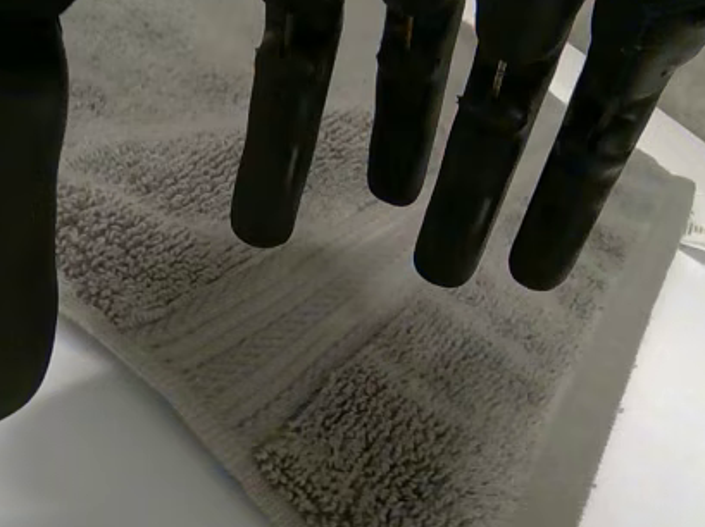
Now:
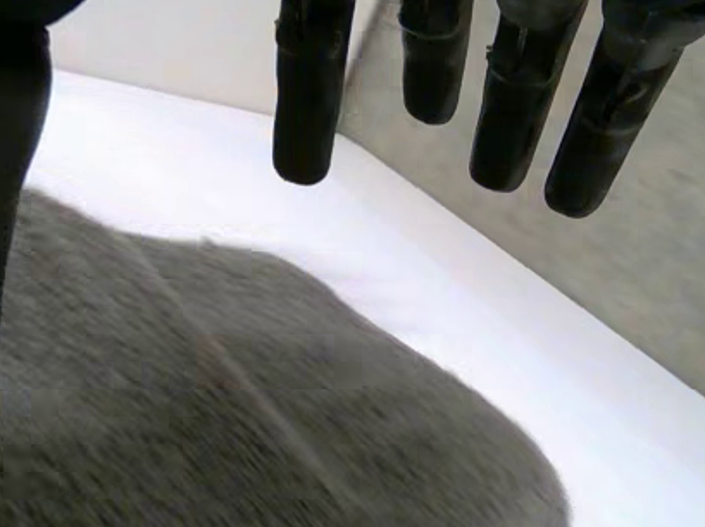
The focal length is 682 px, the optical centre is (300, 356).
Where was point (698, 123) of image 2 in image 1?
out of view
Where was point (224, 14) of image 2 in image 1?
out of view
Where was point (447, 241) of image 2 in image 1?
out of view
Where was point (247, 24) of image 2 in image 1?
out of view
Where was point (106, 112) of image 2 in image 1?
out of view
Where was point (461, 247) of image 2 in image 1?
out of view
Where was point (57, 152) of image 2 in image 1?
out of view
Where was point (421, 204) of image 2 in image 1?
out of view
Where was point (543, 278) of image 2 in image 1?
out of view
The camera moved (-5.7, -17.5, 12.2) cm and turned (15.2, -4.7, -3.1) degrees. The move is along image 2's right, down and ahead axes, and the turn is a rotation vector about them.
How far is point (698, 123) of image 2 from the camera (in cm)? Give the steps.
Same point in image 1: out of view, so can't triangulate
Estimated depth ≈ 56.7 cm
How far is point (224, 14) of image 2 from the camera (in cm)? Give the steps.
Same point in image 1: out of view, so can't triangulate
Estimated depth ≈ 68.0 cm
